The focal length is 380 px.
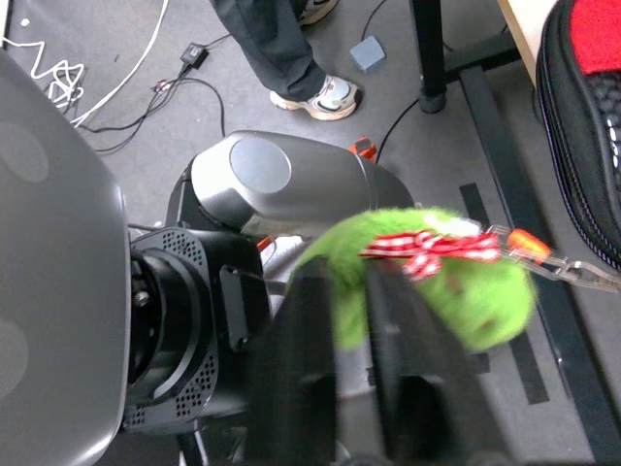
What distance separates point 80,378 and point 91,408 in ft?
0.03

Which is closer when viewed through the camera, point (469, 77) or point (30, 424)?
point (30, 424)

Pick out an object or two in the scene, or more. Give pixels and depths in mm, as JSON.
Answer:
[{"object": "fuzzy green ball", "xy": [429, 283], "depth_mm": 95}]

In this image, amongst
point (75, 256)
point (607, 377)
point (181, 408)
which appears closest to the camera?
point (75, 256)

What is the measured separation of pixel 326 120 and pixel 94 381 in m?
1.11

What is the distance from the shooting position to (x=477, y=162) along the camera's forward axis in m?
0.96

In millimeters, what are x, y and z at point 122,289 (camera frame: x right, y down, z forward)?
(-57, 18, 118)

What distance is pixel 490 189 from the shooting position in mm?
935

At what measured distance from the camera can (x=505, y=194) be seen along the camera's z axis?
34.97 inches

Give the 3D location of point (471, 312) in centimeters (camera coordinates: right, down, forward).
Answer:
(4.3, 2.1, 9.8)

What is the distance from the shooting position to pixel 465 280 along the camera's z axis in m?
0.10

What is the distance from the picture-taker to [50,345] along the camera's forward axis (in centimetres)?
9.3

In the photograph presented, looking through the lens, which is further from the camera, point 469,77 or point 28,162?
point 469,77

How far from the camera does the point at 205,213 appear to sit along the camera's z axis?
269 millimetres

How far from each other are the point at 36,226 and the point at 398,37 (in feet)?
4.01

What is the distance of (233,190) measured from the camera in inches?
10.64

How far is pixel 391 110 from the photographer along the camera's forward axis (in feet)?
3.53

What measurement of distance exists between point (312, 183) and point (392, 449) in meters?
0.25
